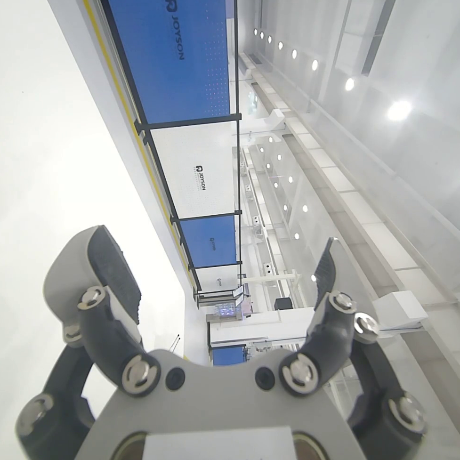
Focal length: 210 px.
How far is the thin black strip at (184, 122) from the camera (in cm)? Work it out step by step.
Actual span ≈ 102.0 cm
Edges: (141, 127), (241, 116)
Span in the image = sqrt((241 - 141)^2 + (127 - 116)^2) = 101 px
Distance from the camera = focal length * actual span / span in the image = 210 * 102.0 / 101 = 212.1 cm
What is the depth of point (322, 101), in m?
4.35
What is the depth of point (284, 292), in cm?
488.5
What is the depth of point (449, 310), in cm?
260.8
